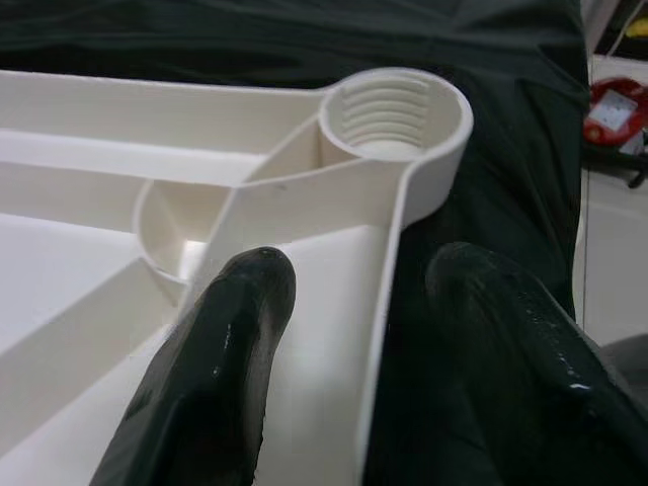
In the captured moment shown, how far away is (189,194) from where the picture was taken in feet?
0.46

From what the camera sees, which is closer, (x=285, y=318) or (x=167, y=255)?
(x=285, y=318)

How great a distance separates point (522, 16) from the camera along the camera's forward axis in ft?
0.74

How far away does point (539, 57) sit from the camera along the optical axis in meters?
0.20

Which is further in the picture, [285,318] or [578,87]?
[578,87]

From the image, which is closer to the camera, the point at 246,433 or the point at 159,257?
the point at 246,433

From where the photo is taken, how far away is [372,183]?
0.13 metres

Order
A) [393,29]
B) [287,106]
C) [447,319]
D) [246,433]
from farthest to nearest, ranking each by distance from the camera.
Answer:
1. [393,29]
2. [287,106]
3. [447,319]
4. [246,433]

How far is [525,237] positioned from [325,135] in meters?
0.08

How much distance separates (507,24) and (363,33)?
0.08m

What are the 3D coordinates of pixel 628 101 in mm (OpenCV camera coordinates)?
(761, -366, 1056)

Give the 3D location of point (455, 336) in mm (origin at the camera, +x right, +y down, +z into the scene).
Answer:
(25, 19, 84)

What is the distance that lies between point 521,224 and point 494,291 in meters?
0.08

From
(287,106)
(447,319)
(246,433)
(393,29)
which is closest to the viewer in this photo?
(246,433)

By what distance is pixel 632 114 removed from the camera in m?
1.06

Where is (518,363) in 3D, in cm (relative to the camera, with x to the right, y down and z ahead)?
(2.8, 1.8, 6.2)

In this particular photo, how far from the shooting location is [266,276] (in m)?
0.08

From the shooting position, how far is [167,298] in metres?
0.13

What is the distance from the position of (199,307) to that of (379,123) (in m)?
0.12

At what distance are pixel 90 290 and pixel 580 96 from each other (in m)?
0.22

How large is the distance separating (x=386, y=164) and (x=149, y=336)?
0.303 ft

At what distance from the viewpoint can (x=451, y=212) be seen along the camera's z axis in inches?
6.02

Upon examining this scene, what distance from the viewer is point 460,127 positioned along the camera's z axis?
140 millimetres
